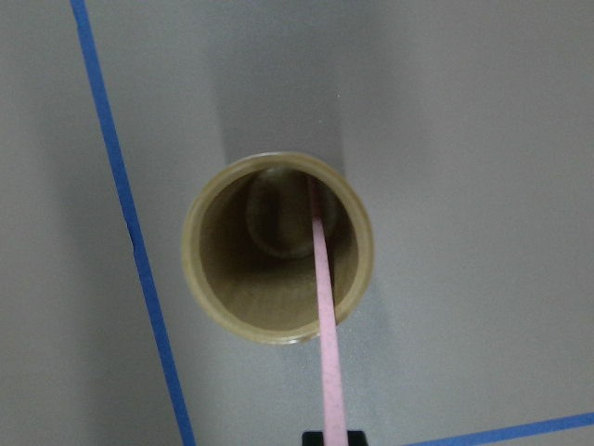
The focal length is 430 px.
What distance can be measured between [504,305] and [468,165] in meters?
0.10

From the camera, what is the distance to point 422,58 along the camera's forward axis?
0.29 meters

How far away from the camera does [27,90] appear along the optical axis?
11.88 inches

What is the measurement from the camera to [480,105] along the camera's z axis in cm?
29.3

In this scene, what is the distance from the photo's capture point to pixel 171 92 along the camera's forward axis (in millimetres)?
299

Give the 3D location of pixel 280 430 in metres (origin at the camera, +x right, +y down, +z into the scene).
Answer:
(-0.013, 0.160, 0.329)

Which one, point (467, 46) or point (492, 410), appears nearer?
point (467, 46)

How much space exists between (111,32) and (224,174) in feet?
0.61

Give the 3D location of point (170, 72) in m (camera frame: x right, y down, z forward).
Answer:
(-0.088, -0.103, 0.297)

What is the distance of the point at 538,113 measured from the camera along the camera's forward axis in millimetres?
292

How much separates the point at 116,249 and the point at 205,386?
0.12 m

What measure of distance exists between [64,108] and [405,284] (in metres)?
0.27

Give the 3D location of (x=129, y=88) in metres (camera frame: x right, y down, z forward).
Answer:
(-0.118, -0.093, 0.299)

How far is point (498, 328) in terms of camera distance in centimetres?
31.3

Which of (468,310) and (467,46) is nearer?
(467,46)

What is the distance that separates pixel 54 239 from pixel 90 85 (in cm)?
11.4

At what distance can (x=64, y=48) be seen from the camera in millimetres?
297

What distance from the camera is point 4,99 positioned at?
303 mm

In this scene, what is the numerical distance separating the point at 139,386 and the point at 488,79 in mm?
337

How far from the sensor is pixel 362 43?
29.0 centimetres
